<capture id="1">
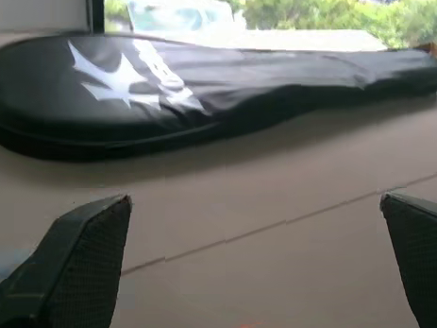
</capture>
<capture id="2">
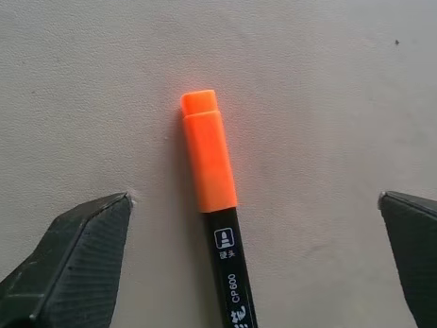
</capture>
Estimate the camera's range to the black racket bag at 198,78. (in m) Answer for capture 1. 0.489 m
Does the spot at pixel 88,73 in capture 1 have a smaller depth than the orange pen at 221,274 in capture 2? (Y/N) N
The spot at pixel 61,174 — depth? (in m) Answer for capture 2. 0.111 m
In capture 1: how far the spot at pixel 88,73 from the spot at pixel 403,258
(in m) 0.435 m
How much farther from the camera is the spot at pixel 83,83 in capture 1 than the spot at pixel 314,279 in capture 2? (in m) 0.309 m
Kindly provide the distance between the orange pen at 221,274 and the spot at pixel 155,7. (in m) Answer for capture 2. 0.087 m
